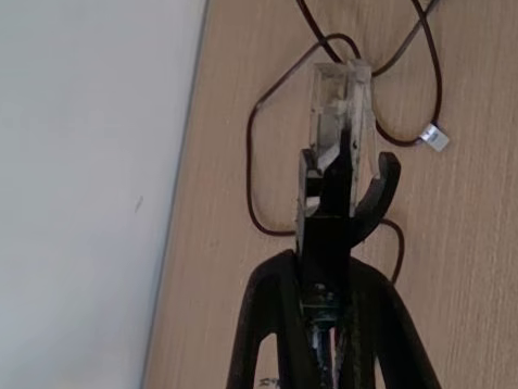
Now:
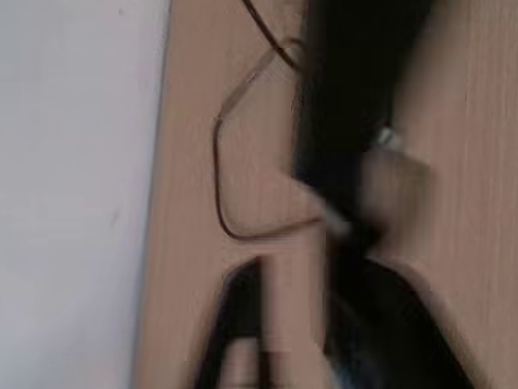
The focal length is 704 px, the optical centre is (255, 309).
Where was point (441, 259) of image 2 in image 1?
[482, 268]
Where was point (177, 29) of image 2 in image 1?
[214, 16]
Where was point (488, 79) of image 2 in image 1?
out of view
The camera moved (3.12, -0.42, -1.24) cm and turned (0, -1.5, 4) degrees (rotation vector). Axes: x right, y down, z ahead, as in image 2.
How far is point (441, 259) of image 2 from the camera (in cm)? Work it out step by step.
Match in image 1: (482, 268)
Lens distortion: small
Corrected for the turn = (482, 268) rotated by (0, 1.5, -4) degrees = (499, 251)
Parallax in x = 499 - 441 = 58 px
Pixels from centre = 499 - 255 = 244 px
Depth = (focal length * move right - pixels from centre * move ahead) / parallax = (704 * 3.12 - 244 * (-1.24)) / 58 = (2196.48 - (-302.56)) / 58 = 2499.04 / 58 = 43.1 cm
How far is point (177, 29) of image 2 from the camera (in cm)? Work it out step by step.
Match in image 1: (214, 16)
Lens distortion: small
Corrected for the turn = (214, 16) rotated by (0, 1.5, -4) degrees = (212, 19)
Parallax in x = 212 - 177 = 35 px
Pixels from centre = 212 - 255 = -43 px
Depth = (focal length * move right - pixels from centre * move ahead) / parallax = (704 * 3.12 - (-43) * (-1.24)) / 35 = (2196.48 - 53.32) / 35 = 2143.16 / 35 = 61.2 cm
